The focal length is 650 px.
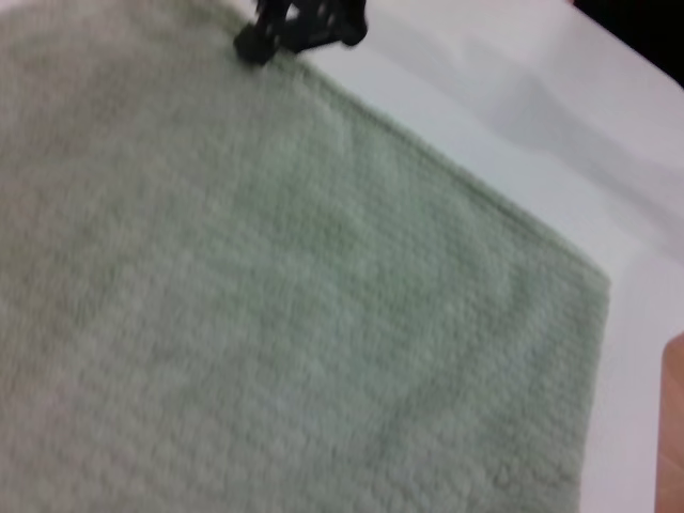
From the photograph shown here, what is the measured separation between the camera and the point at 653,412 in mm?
382

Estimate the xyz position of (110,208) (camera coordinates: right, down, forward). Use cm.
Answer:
(-10.0, -2.3, 29.3)

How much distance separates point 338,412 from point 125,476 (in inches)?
3.59

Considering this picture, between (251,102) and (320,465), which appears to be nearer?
(320,465)

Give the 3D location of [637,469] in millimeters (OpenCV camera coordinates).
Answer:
(161, 112, 350)

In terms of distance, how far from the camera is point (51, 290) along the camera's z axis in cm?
25.9

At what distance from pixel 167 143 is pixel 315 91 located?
0.12 m

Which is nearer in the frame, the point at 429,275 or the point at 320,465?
the point at 320,465

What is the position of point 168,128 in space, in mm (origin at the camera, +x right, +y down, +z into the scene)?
(-86, -67, 337)

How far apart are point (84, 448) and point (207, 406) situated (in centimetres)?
4.7

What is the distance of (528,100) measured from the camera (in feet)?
1.79

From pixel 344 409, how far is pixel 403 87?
10.74 inches

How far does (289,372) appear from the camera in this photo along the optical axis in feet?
0.93

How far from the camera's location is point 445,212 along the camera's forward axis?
0.39 meters

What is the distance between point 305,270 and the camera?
32.0 cm

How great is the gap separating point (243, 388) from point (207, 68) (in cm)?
19.8

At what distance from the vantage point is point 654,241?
1.633ft

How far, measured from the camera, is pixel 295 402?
27.6 centimetres

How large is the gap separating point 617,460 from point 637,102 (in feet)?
1.37

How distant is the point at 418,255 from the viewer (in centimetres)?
36.0
